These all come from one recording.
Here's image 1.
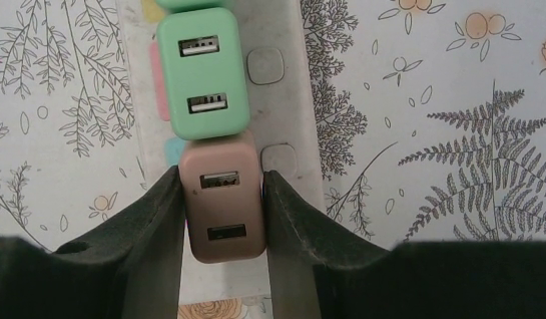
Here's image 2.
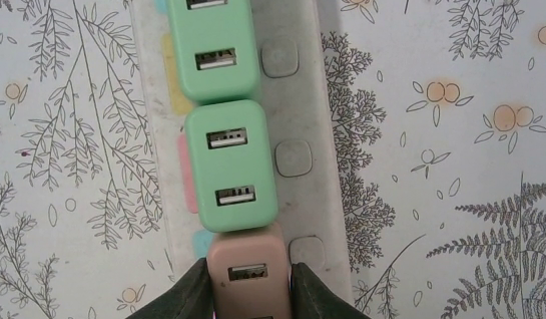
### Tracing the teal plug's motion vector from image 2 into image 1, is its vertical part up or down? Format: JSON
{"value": "up"}

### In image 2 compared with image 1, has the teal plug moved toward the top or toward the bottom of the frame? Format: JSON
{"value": "toward the bottom"}

